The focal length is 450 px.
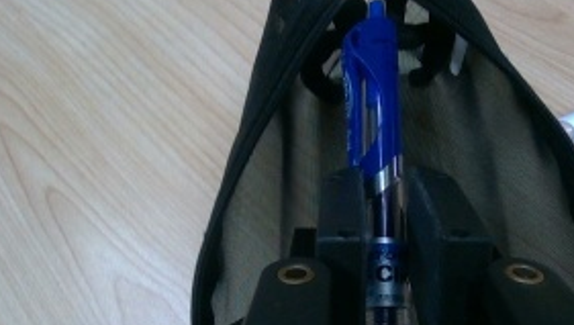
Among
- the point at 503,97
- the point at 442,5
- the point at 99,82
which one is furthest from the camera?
the point at 99,82

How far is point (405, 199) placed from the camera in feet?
0.349

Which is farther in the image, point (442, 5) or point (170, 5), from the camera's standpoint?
point (170, 5)

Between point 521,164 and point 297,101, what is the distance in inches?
3.94

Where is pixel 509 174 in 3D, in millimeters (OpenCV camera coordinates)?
(91, 5, 172)

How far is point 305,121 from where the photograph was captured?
0.653 ft

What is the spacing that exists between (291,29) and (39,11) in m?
0.192

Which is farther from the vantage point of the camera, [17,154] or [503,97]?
[17,154]

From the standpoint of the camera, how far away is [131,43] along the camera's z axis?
24.4 centimetres

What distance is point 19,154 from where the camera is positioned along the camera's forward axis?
230 millimetres

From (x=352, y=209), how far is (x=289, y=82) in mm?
53

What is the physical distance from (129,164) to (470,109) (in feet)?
0.510

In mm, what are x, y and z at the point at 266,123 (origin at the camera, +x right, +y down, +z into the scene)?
(-5, -10, 119)

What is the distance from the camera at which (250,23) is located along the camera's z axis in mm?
233

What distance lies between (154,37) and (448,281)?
8.34 inches

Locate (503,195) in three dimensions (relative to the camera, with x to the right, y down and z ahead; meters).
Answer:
(0.087, 0.013, 0.169)

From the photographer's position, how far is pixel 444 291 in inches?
2.91

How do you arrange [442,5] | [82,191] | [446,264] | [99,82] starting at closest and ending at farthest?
[446,264], [442,5], [82,191], [99,82]

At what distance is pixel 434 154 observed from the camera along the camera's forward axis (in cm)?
18.3

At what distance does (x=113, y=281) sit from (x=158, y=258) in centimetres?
2.1

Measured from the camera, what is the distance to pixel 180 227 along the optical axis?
0.195 m

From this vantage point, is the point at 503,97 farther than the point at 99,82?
No

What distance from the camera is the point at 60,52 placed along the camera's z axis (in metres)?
0.252
